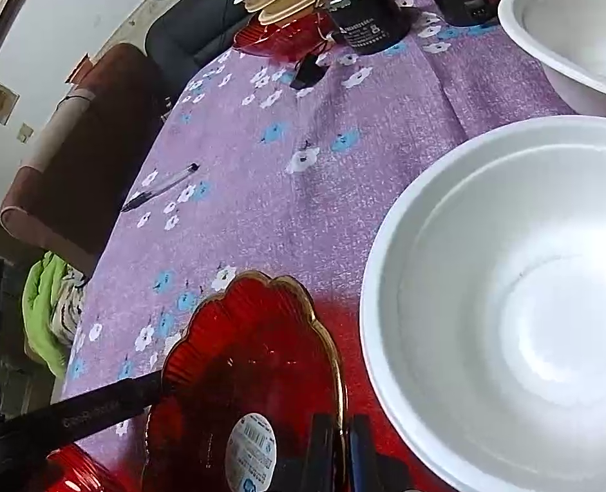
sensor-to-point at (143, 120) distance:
151 centimetres
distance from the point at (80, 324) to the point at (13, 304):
297 centimetres
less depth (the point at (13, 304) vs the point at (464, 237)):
the point at (464, 237)
